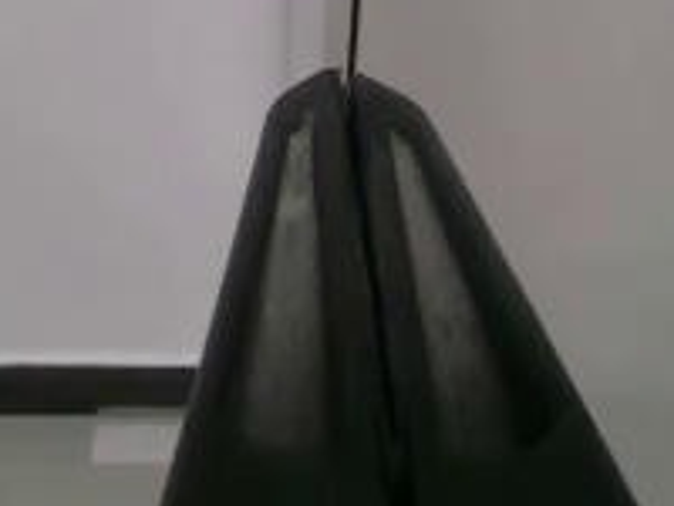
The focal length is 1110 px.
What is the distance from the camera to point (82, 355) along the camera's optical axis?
1.022 m

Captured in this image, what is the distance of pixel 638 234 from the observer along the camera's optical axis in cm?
49.6

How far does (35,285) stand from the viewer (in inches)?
37.06

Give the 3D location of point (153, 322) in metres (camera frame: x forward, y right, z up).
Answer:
(0.992, -0.171, -0.062)

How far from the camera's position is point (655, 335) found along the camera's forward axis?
556 millimetres

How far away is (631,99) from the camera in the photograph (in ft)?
1.430

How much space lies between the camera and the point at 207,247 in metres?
0.900

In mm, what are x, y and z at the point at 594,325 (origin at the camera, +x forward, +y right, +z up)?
(544, 123, -34)

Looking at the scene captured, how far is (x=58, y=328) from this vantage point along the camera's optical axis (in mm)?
991

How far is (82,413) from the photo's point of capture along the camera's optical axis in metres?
1.066

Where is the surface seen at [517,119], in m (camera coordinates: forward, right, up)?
(0.439, 0.070, 0.054)

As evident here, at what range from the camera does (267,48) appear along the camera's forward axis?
0.765 meters
